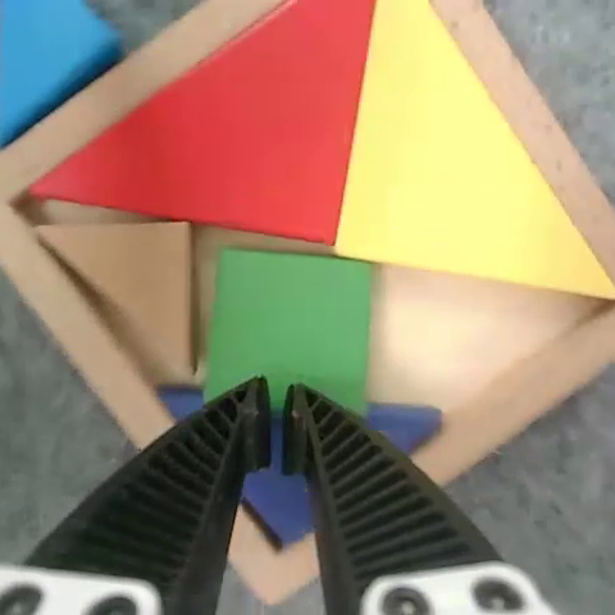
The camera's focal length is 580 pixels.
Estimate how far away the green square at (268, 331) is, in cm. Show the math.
Real size ~ 3.6 cm
Edge pixels: (212, 328), (368, 338)
Size in the image = sqrt((368 - 212)**2 + (338 - 328)**2) = 156 px
Distance from the camera = focal length * real size / size in the image = 580 * 3.6 / 156 = 13.4 cm
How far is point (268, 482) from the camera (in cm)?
13.7
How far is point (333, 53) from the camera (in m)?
0.127
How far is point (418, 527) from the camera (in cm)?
8.8
